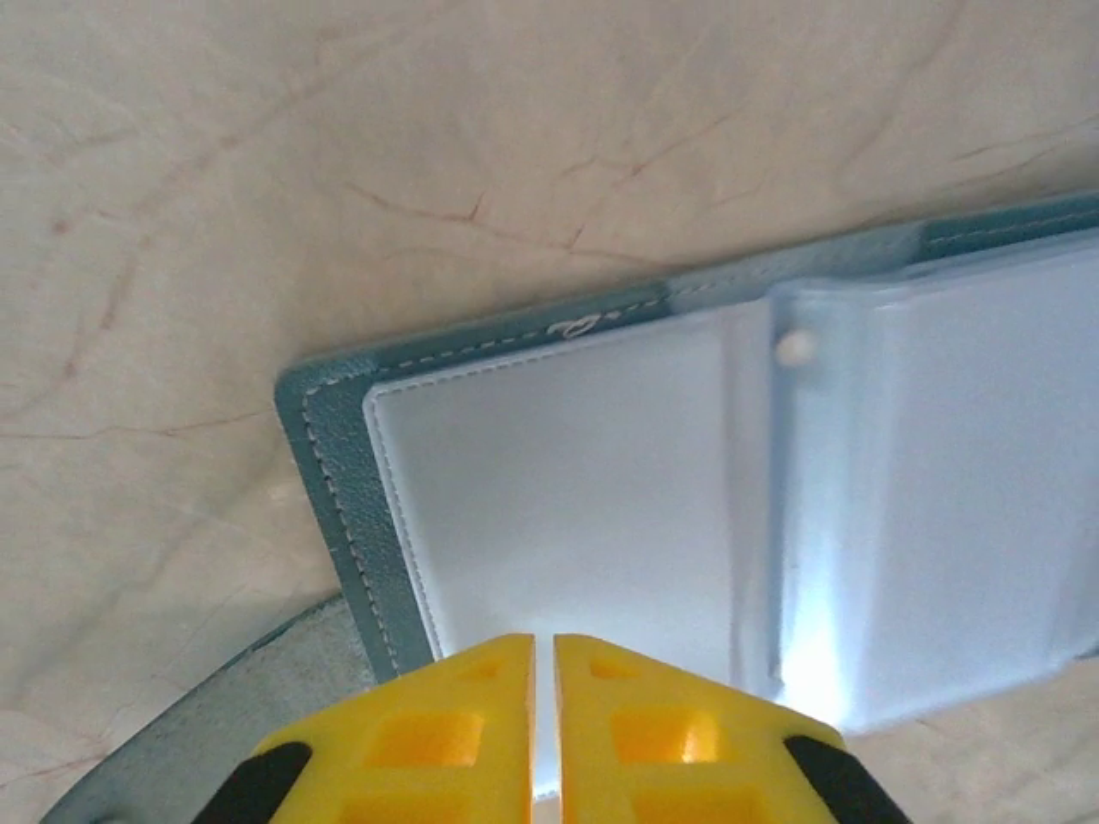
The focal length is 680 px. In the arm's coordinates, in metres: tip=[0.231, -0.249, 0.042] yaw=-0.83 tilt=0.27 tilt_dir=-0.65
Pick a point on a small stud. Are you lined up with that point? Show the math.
Small stud: pixel (794, 344)
Where the gripper would land: (514, 587)
Gap right in the picture: about 0.044 m
Gap up in the picture: about 0.037 m
Picture right, in the arm's axes = (cos(yaw), sin(yaw)) = (cos(-0.83), sin(-0.83)) = (0.675, -0.738)
Picture up, in the arm's axes = (-sin(yaw), cos(yaw)) = (0.738, 0.675)
Move = gap right * picture right + gap up * picture up = 0.044 * (0.675, -0.738) + 0.037 * (0.738, 0.675) = (0.057, -0.007) m
Goal = tip + move = (0.231, -0.249) + (0.057, -0.007) = (0.288, -0.256) m
Length of the move = sqrt(0.057^2 + (-0.007)^2) = 0.057 m
Lined up (within 0.02 m)? 0.057 >= 0.02, so no
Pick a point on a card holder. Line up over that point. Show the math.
Card holder: pixel (567, 483)
Where the gripper would land: (514, 587)
Gap right in the picture: about 0.008 m
Gap up in the picture: about 0.018 m
Picture right, in the arm's axes = (cos(yaw), sin(yaw)) = (cos(-0.83), sin(-0.83)) = (0.675, -0.738)
Picture up, in the arm's axes = (-sin(yaw), cos(yaw)) = (0.738, 0.675)
Move = gap right * picture right + gap up * picture up = 0.008 * (0.675, -0.738) + 0.018 * (0.738, 0.675) = (0.019, 0.006) m
Goal = tip + move = (0.231, -0.249) + (0.019, 0.006) = (0.250, -0.243) m
Length of the move = sqrt(0.019^2 + 0.006^2) = 0.01992 m
Lined up already (within 0.02 m)? 0.01992 < 0.02, so yes
